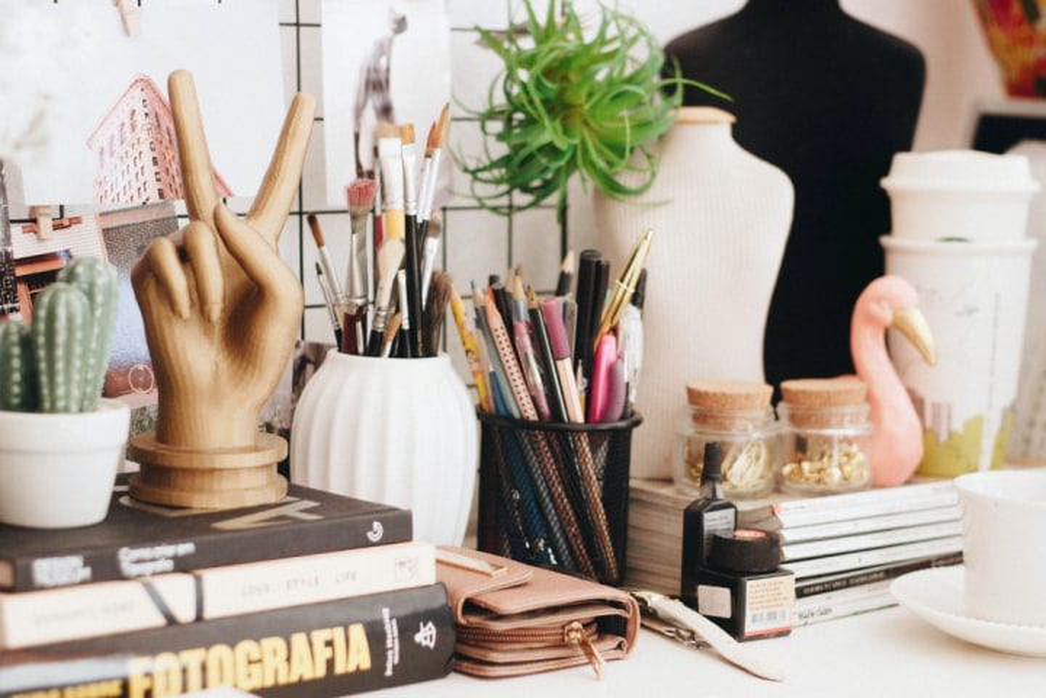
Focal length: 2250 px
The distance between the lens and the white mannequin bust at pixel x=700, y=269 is 1435 mm.
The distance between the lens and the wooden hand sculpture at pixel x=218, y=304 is 1161 mm.
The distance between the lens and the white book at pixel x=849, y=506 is 1343 mm.
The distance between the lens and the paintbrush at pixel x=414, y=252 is 1295 mm.
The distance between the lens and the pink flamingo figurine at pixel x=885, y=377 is 1459 mm.
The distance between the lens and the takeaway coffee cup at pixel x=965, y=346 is 1497 mm.
